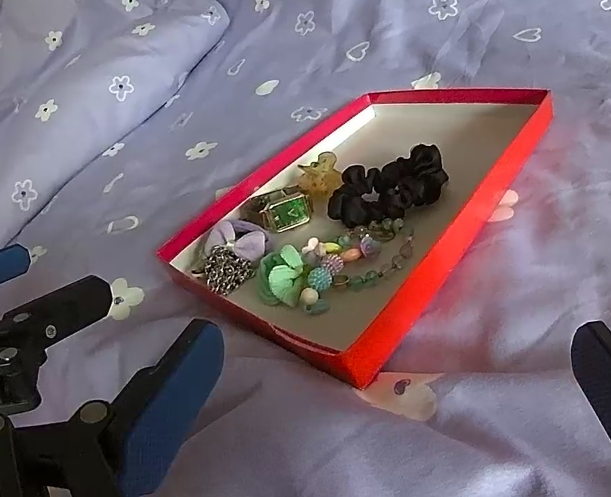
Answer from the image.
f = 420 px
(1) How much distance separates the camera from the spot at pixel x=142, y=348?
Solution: From the viewpoint of this photo, the spot at pixel x=142, y=348 is 9.5 inches away.
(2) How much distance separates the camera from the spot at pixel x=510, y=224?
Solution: From the viewpoint of this photo, the spot at pixel x=510, y=224 is 9.1 inches away.
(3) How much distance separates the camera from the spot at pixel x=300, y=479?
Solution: From the viewpoint of this photo, the spot at pixel x=300, y=479 is 5.2 inches away.
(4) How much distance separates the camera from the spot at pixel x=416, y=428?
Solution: From the viewpoint of this photo, the spot at pixel x=416, y=428 is 5.4 inches away.
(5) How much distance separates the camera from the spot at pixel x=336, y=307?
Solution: From the viewpoint of this photo, the spot at pixel x=336, y=307 is 9.3 inches away.
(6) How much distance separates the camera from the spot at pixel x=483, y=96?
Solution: From the viewpoint of this photo, the spot at pixel x=483, y=96 is 13.4 inches away.
